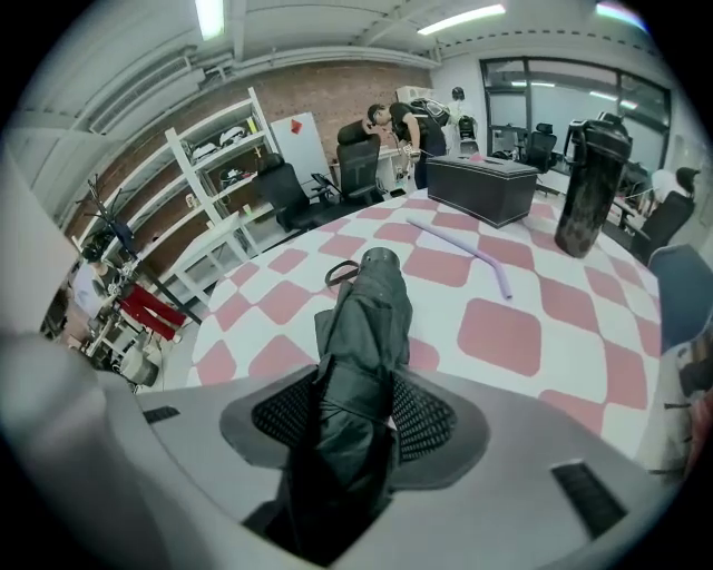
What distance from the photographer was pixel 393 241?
0.278 metres

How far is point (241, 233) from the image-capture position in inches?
88.21

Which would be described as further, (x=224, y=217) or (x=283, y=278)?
(x=224, y=217)

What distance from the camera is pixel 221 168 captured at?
1770 millimetres

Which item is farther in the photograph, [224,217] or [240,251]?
[224,217]

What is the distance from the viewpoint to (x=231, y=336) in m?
0.212

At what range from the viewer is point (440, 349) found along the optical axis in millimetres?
139

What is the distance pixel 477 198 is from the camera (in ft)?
0.791

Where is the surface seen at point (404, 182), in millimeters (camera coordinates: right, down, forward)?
(954, -1996, 2929)

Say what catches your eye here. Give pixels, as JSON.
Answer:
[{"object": "umbrella", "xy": [373, 307]}]

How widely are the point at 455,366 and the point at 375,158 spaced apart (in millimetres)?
1523

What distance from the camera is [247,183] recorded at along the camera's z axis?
6.805ft

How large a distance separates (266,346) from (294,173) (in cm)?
217.5

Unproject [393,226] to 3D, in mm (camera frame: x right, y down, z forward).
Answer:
(74, -113, 315)

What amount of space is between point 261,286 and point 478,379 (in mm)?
330

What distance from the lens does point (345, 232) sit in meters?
0.346

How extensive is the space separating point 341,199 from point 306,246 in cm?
172.7

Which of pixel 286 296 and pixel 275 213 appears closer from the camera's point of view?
pixel 286 296
